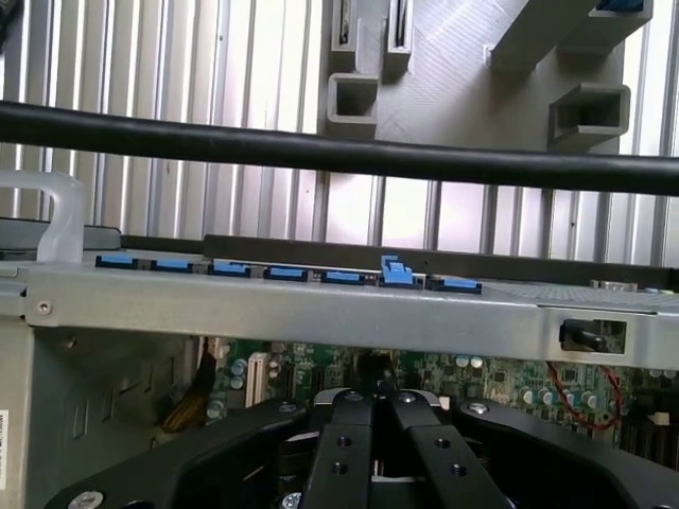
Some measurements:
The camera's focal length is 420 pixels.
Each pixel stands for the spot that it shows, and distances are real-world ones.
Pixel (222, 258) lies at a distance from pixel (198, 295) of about 16 cm.
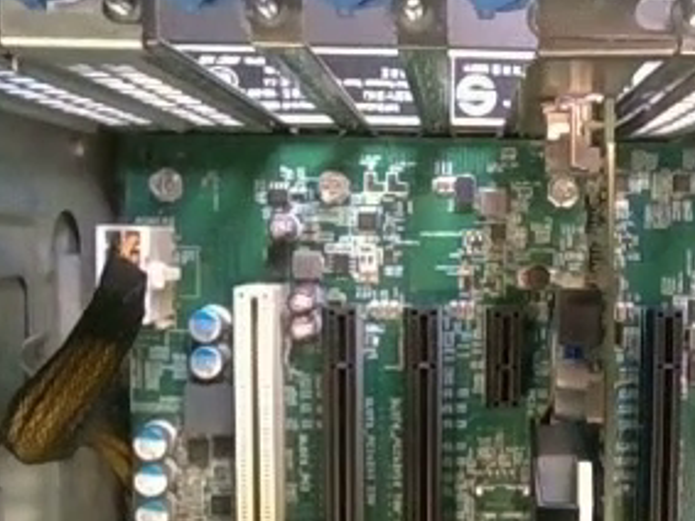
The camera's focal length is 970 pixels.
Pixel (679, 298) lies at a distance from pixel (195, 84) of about 13 cm.
